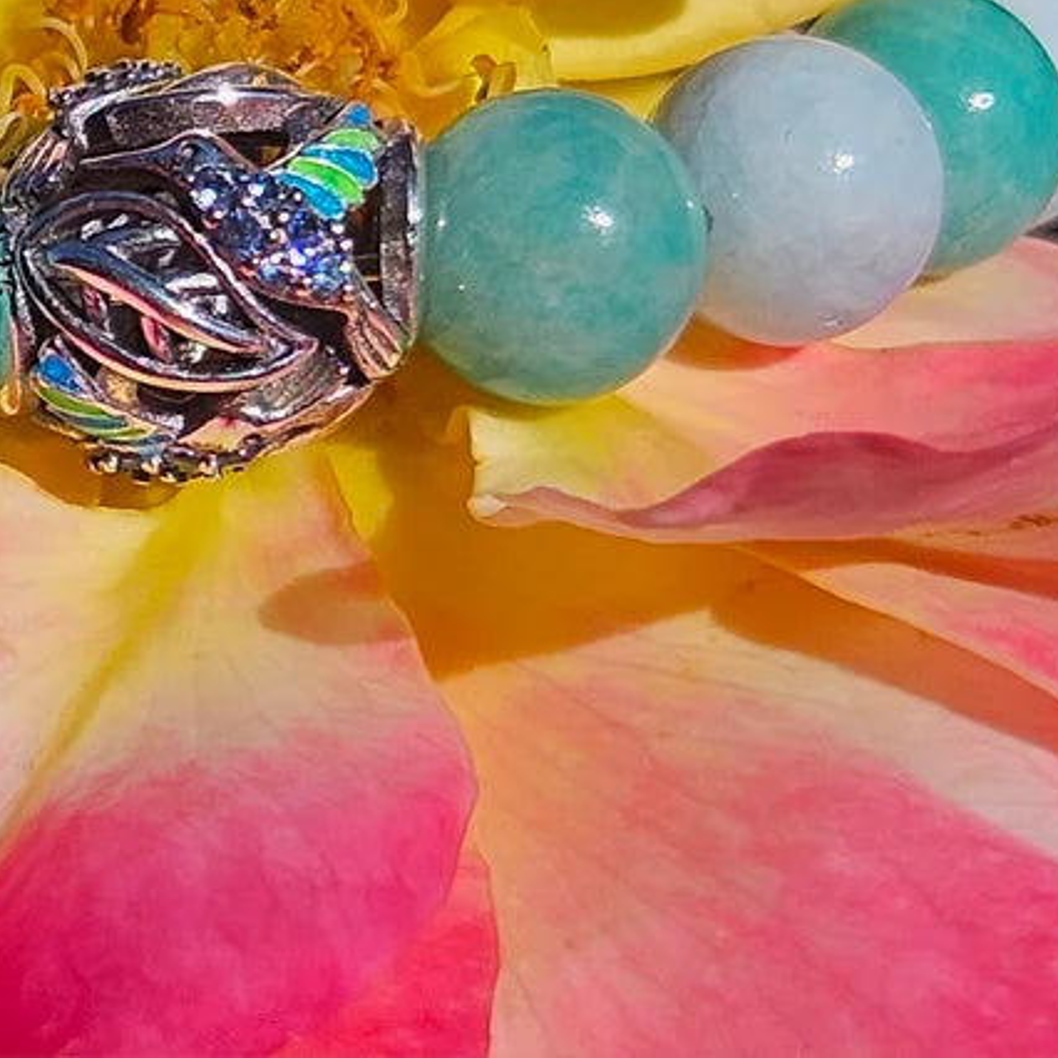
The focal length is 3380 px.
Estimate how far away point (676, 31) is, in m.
0.097
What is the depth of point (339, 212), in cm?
8.6
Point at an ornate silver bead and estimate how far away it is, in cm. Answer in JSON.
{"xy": [204, 266], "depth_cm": 8.5}
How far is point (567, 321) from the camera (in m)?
0.086
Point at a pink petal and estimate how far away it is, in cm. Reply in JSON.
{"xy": [18, 771], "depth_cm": 8.1}
